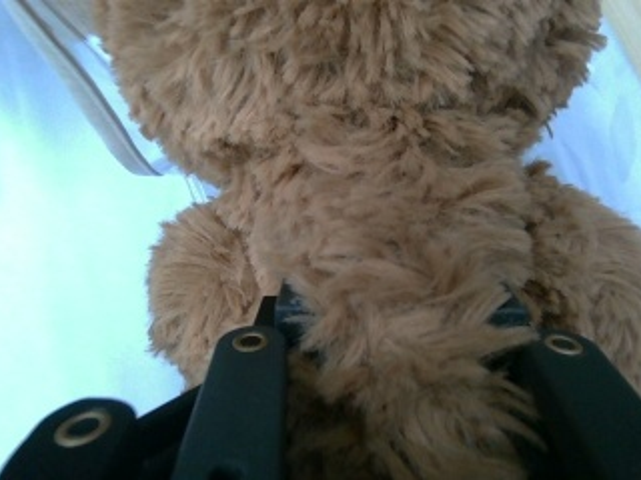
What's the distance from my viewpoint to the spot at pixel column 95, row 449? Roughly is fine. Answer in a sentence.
The spot at pixel column 95, row 449 sits 5 centimeters from the camera.

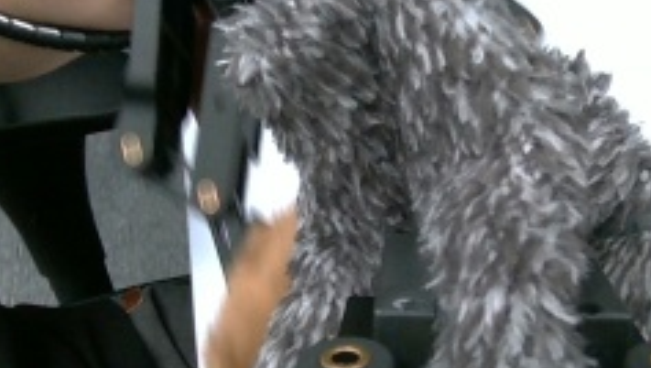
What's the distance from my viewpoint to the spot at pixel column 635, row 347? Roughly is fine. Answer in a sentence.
The spot at pixel column 635, row 347 sits 7 centimeters from the camera.

